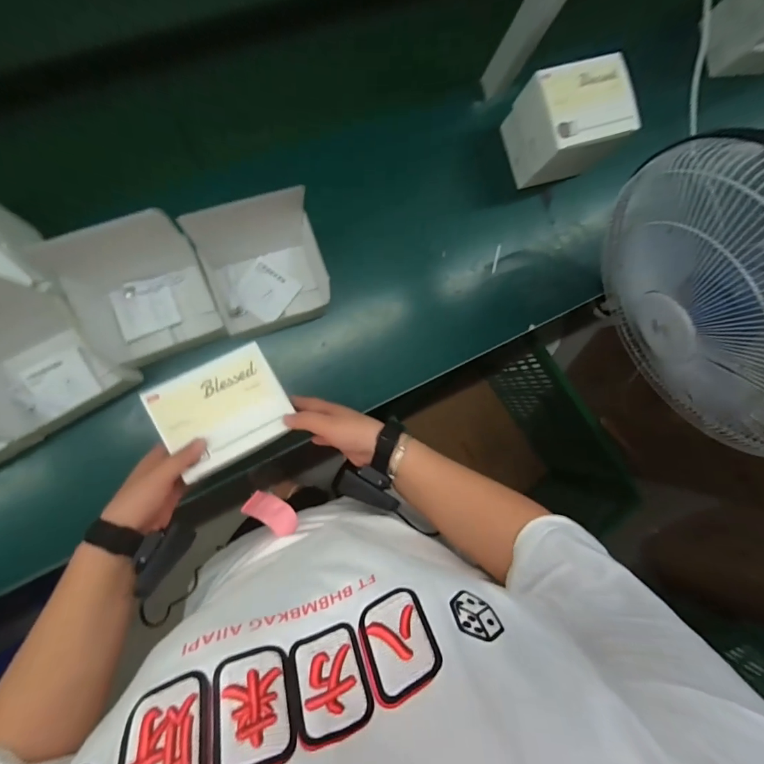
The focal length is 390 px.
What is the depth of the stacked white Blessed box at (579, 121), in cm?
63.5
